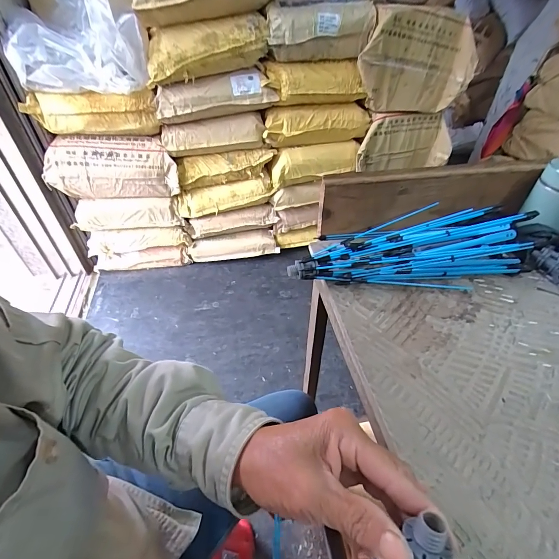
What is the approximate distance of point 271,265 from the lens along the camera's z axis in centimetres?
155.0

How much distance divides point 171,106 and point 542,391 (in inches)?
49.15

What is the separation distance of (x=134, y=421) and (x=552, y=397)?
37.8 centimetres

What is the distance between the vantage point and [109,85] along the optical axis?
104.9 cm

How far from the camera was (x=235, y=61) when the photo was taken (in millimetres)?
1085

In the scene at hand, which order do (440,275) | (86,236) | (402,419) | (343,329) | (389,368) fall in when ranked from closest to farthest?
(402,419), (389,368), (343,329), (440,275), (86,236)

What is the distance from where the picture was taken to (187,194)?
135.4 cm

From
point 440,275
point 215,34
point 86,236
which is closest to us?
point 440,275

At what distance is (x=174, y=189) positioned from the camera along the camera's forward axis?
1.322 metres

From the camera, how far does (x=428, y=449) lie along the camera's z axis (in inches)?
11.04

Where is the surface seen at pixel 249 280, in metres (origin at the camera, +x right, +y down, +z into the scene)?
(-0.138, 0.003, 1.496)

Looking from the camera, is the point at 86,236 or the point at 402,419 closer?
the point at 402,419

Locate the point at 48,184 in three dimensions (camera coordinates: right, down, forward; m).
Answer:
(-0.846, -0.348, 1.195)

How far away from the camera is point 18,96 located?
3.348 ft

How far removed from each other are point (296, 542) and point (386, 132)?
1.398 m

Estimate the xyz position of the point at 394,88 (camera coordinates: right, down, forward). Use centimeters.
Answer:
(41.8, -69.4, 118.3)

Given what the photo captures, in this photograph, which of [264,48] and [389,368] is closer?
[389,368]

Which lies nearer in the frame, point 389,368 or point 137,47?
point 389,368

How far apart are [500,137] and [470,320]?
1.992 meters

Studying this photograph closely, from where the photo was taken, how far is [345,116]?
49.96 inches

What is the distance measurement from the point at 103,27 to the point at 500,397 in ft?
4.178

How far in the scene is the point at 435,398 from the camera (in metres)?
0.313

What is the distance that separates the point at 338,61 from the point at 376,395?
1.224 meters
